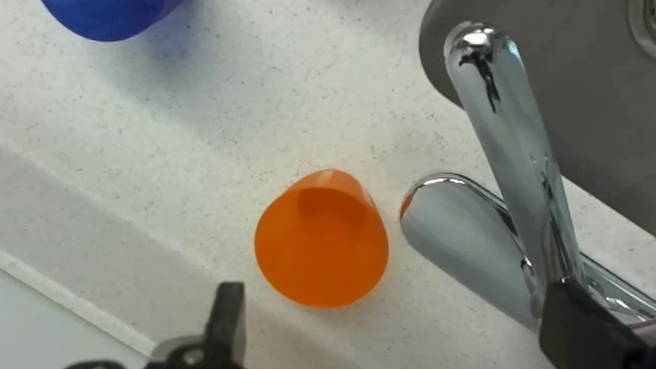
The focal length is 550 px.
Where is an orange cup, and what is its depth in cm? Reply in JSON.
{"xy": [322, 247], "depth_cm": 37.6}
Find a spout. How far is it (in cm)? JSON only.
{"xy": [512, 130], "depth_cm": 22.2}
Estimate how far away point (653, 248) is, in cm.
36.8
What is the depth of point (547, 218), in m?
0.263
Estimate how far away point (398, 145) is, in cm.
37.1
